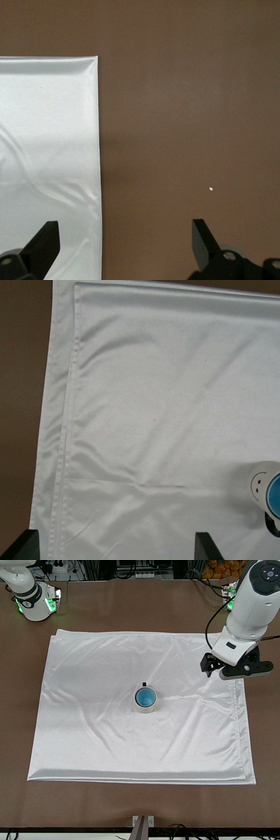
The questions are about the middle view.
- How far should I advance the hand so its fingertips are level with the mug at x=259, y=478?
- Approximately 27.6 centimetres
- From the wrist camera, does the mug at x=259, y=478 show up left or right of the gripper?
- Right
